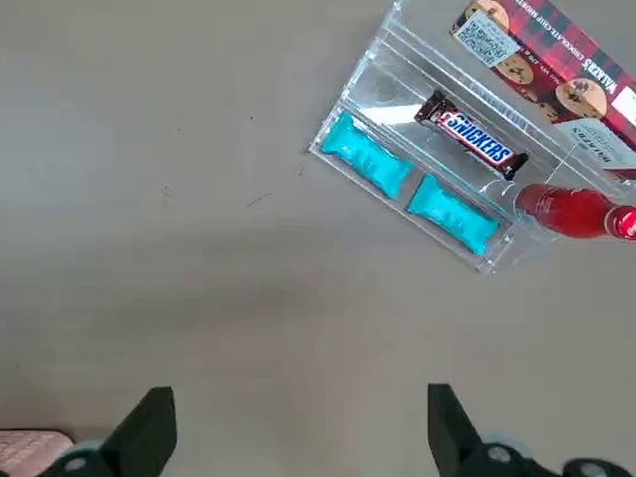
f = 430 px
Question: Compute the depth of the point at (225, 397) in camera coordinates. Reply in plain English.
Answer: Maybe 670 mm.

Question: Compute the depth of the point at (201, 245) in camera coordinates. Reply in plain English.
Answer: Maybe 630 mm.

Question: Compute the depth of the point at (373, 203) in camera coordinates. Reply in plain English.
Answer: Maybe 617 mm.

